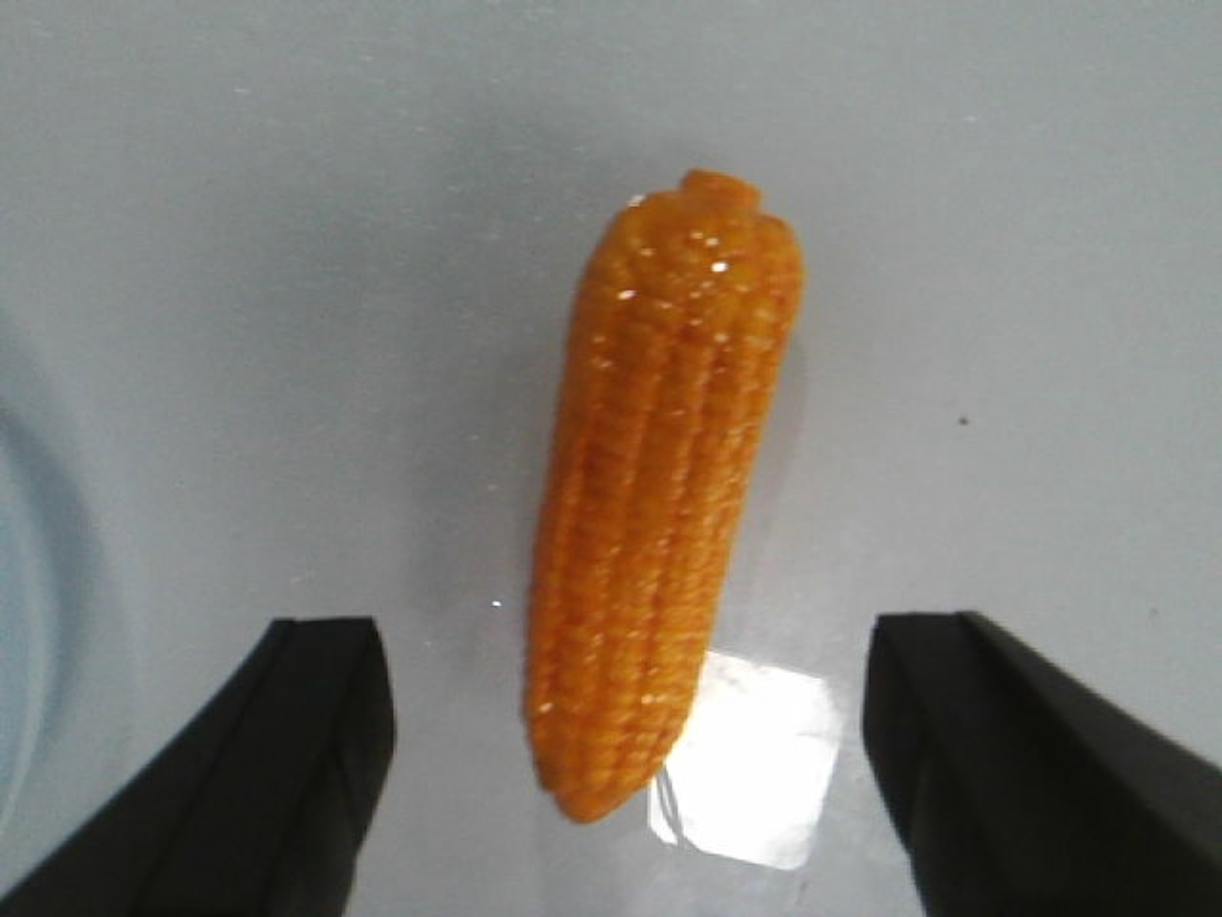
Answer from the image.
is the corn at pixel <684, 310> thinner than 2 cm across
(yes/no)
no

From end to end, how long is the corn at pixel <684, 310>?
13.1 cm

